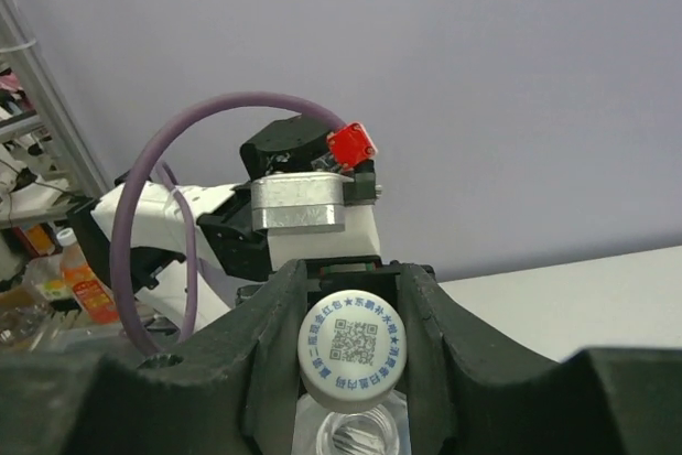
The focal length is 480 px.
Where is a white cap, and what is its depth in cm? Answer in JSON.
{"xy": [350, 338], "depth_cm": 12.3}
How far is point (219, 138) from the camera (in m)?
0.707
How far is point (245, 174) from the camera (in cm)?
74.4
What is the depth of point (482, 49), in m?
0.658
